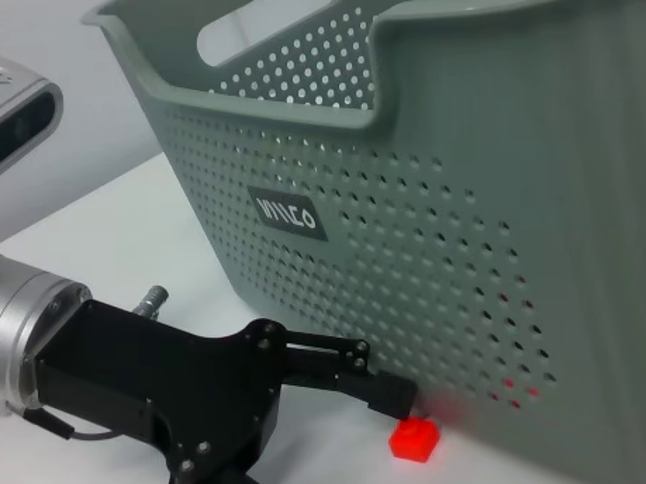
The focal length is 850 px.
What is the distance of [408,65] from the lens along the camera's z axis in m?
0.25

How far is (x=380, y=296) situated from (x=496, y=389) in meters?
0.06

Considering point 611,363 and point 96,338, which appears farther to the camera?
point 96,338

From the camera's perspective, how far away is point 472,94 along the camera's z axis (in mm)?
239

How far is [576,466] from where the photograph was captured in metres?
0.32

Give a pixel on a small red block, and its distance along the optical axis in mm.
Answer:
[413, 438], 374 mm

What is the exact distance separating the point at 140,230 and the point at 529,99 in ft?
1.65

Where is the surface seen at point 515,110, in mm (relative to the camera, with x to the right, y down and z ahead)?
(53, -36, 233)

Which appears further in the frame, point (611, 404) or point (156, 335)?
point (156, 335)

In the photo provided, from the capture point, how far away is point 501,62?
22.5cm

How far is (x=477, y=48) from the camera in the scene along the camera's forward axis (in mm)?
226

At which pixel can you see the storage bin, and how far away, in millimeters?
(520,193), 252 millimeters

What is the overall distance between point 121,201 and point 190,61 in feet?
0.92

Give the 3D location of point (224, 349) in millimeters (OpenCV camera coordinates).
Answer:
(-40, 44, 349)

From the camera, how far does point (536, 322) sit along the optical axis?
282 mm

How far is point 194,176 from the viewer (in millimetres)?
443

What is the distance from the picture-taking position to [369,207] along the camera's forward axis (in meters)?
0.31

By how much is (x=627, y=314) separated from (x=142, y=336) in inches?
7.45

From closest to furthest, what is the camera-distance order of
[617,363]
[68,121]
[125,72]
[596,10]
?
[596,10], [617,363], [125,72], [68,121]
